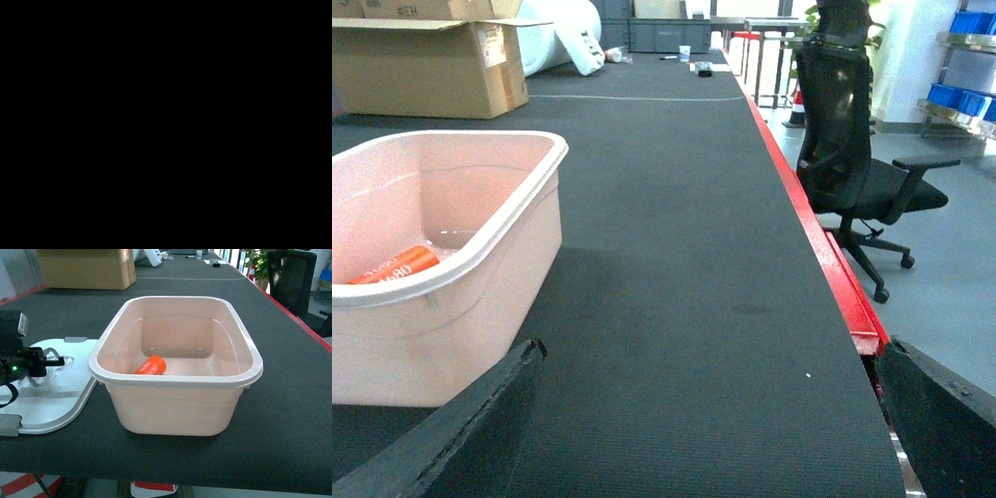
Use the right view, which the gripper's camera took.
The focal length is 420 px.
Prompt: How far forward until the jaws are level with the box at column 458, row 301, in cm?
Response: Around 15.1 cm forward.

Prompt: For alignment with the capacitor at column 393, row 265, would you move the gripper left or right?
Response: Pretty sure it's left.

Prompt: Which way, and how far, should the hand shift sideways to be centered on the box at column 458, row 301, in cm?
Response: About 15.6 cm left.

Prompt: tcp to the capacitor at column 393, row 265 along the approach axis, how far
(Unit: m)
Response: Roughly 0.292 m.

